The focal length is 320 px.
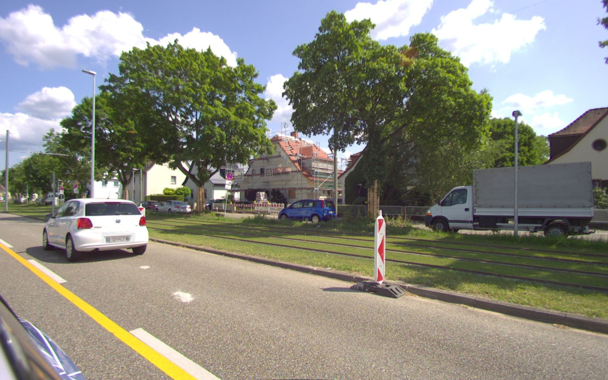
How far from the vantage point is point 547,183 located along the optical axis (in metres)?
11.7

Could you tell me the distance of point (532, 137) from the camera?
38.4 metres

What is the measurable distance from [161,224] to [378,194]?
38.4ft

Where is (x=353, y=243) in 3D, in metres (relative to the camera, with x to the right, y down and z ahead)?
(1.91, 1.85, 11.04)

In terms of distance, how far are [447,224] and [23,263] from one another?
14.5m

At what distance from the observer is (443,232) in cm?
1282

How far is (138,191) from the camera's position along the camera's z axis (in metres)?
62.2

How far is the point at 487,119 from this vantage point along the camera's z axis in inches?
535

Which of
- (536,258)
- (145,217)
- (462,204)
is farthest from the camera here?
(462,204)

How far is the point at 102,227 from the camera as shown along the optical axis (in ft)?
21.3

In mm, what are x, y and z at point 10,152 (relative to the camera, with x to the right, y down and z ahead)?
(-37056, -4554, 40514)

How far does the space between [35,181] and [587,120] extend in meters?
85.6

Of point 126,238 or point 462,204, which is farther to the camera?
point 462,204

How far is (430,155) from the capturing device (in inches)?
856

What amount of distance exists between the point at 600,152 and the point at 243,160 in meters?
26.8

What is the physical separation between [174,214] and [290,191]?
46.8 ft

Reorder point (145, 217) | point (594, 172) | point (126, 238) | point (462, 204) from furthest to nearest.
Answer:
point (462, 204)
point (594, 172)
point (145, 217)
point (126, 238)

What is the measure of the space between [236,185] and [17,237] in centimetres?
3373

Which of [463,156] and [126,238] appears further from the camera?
[463,156]

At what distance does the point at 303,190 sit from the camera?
36.3 metres

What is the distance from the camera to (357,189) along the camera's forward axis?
33.0 metres

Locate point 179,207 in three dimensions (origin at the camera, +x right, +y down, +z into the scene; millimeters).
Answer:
(-11521, 1752, 30289)

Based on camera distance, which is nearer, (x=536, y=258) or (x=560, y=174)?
(x=536, y=258)
